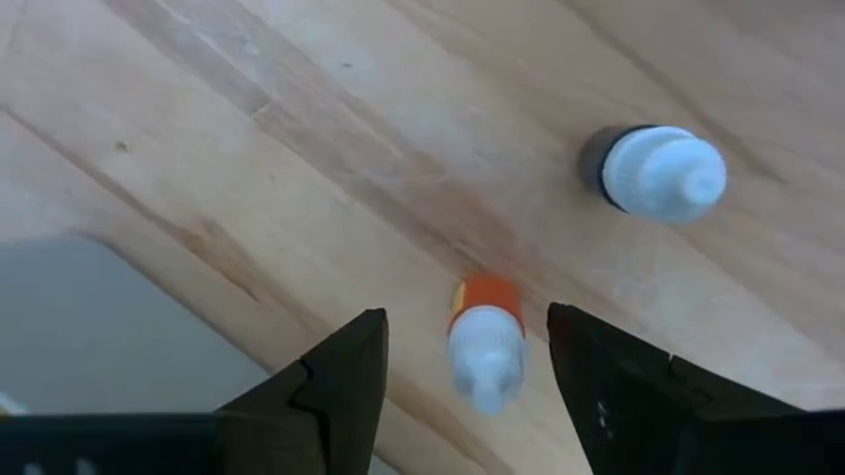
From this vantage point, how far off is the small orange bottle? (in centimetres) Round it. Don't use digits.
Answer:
nine centimetres
